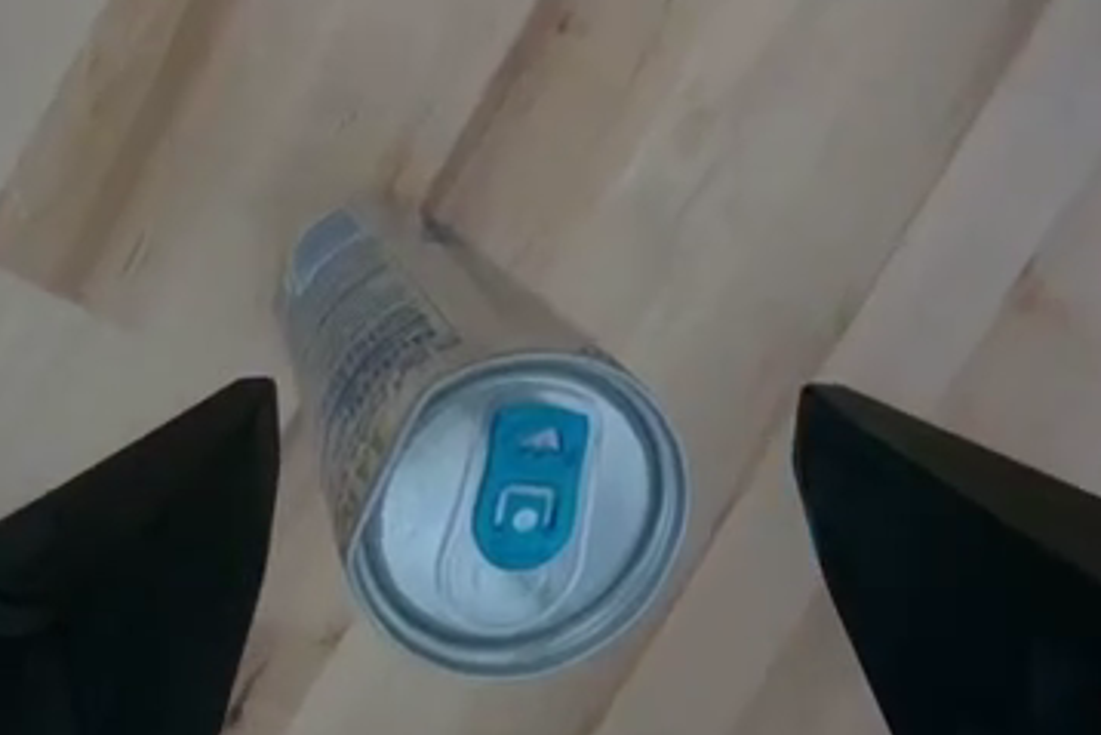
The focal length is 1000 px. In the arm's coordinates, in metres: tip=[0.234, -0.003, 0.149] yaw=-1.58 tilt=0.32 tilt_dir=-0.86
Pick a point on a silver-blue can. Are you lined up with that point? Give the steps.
Silver-blue can: at (481, 475)
Where the gripper would land: (491, 371)
Gap right in the picture ≈ -0.002 m
Gap up in the picture ≈ -0.015 m
Picture right, in the arm's axes = (cos(yaw), sin(yaw)) = (cos(-1.58), sin(-1.58)) = (-0.009, -1.000)
Picture up, in the arm's axes = (-sin(yaw), cos(yaw)) = (1.000, -0.009)
Move = gap right * picture right + gap up * picture up = -0.002 * (-0.009, -1.000) + (-0.015) * (1.000, -0.009) = (-0.015, 0.002) m
Target = tip + move = (0.234, -0.003) + (-0.015, 0.002) = (0.219, -0.001) m
Length of the move = sqrt((-0.015)^2 + 0.002^2) = 0.015 m
Lined up (within 0.02 m)? 0.015 < 0.02, so yes
